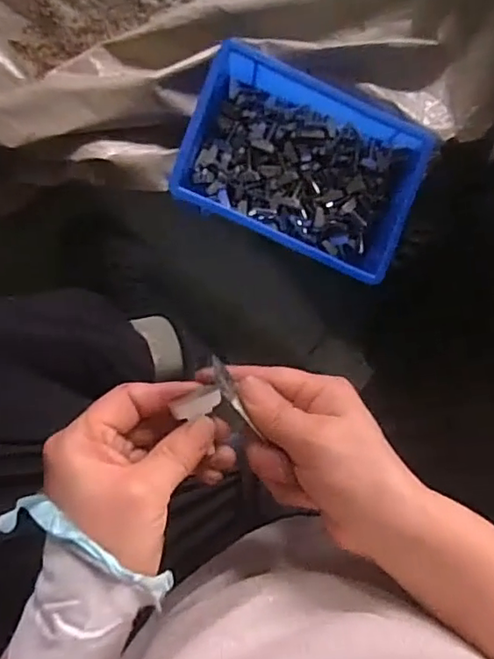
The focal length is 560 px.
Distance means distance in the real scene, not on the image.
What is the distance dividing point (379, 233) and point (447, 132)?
137 mm

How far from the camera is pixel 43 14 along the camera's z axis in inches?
25.01

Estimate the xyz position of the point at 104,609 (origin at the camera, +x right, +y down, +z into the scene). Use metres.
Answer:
(-0.061, 0.121, 0.256)

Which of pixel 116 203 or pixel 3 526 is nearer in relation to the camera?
pixel 3 526

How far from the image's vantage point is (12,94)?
571 mm

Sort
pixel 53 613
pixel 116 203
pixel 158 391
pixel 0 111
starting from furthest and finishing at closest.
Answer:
pixel 116 203
pixel 0 111
pixel 158 391
pixel 53 613

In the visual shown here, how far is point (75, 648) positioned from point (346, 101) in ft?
1.849

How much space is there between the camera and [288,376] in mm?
310

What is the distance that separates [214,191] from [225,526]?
369 mm

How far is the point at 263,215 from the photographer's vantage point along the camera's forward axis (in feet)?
2.074

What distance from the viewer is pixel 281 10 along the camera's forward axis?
617 millimetres

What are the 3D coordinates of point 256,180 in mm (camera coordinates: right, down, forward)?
(11, -168, 625)

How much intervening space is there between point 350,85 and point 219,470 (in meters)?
0.502

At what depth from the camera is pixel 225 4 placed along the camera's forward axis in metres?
0.617

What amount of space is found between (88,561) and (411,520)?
14.8 centimetres

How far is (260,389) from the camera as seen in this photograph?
1.002 feet

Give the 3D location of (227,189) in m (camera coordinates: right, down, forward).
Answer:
(-0.021, -0.158, 0.633)

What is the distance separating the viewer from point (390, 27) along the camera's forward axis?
0.632 meters

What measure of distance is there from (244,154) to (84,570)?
473mm

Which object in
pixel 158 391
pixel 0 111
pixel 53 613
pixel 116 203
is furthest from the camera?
pixel 116 203

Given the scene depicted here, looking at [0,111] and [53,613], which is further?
[0,111]

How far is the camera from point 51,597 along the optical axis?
0.256 m
